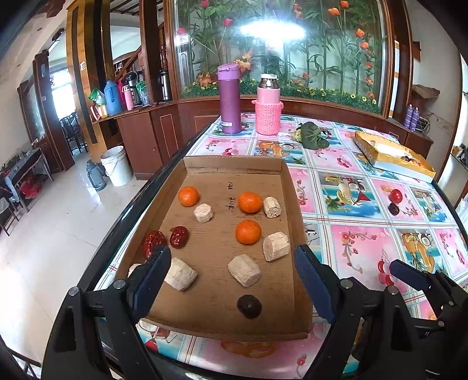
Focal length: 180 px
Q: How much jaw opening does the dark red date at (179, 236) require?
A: 2.3 centimetres.
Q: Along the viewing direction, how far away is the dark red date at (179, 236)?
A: 22.3 centimetres.
